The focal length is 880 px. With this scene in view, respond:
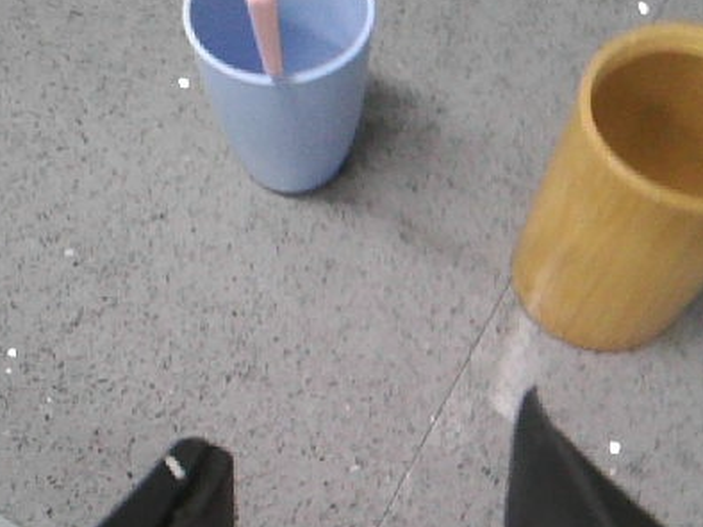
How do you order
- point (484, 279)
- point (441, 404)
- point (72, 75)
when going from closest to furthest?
point (441, 404), point (484, 279), point (72, 75)

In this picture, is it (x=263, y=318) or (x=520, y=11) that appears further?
(x=520, y=11)

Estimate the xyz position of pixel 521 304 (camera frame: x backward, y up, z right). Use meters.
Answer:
(-0.414, -0.019, 0.080)

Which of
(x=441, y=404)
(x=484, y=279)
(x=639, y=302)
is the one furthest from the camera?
(x=484, y=279)

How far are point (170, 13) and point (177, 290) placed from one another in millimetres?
175

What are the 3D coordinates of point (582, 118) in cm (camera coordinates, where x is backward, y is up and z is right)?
(-30.4, 5.0, 8.0)

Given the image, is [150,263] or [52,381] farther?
[150,263]

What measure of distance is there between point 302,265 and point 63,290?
4.46 inches

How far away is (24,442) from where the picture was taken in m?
0.383

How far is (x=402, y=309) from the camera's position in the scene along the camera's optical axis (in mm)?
413

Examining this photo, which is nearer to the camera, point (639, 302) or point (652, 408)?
point (639, 302)

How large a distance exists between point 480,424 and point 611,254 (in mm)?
102

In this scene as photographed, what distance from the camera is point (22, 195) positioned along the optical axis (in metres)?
0.440

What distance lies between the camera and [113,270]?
0.421 meters

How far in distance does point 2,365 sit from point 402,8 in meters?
0.286

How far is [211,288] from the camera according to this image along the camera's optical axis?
0.418 metres

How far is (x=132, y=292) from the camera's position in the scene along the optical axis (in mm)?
416

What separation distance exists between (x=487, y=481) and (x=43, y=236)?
0.239 meters

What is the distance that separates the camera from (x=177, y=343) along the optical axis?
404 millimetres

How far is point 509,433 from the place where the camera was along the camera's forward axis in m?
0.387

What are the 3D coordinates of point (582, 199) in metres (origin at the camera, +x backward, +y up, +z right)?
(-0.321, 0.023, 0.084)

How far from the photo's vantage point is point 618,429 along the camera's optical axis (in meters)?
0.388

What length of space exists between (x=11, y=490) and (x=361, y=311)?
169 mm
